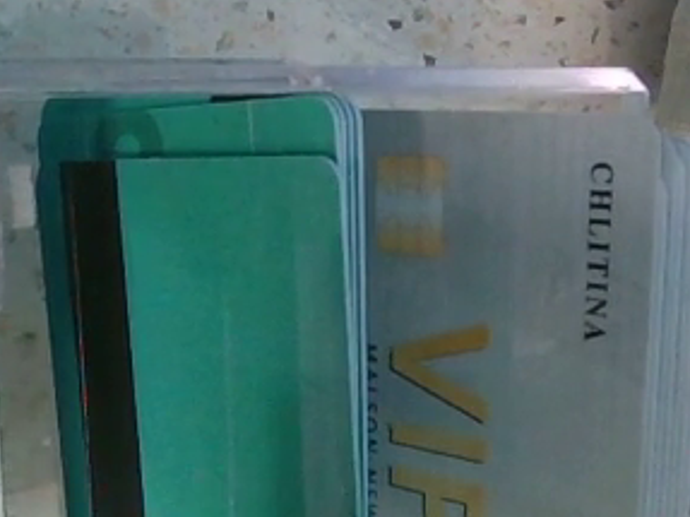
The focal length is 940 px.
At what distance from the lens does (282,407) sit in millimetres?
96

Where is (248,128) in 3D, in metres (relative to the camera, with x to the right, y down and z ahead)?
(-0.009, -0.013, 0.093)

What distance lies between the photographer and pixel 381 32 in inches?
6.08

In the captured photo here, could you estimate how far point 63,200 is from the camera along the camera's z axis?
0.104m

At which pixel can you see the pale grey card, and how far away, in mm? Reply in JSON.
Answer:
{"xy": [532, 354], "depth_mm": 97}

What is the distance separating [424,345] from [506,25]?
0.078 m

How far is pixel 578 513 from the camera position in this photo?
0.322 ft

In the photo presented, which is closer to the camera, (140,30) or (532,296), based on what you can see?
(532,296)

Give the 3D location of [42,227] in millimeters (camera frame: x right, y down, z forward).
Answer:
(-34, -4, 106)

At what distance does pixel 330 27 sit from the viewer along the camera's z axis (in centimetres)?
15.2

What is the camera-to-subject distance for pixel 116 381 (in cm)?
10.6

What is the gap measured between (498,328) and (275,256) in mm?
25

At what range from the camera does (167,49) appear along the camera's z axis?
146 millimetres

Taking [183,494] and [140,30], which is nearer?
[183,494]

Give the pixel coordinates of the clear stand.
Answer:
(147,78)

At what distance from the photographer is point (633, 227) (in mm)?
91

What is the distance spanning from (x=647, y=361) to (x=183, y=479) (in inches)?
1.99

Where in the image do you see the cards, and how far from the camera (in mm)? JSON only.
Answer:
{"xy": [219, 354], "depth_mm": 99}

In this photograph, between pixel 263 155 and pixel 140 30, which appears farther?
pixel 140 30

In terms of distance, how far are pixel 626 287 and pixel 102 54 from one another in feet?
0.291
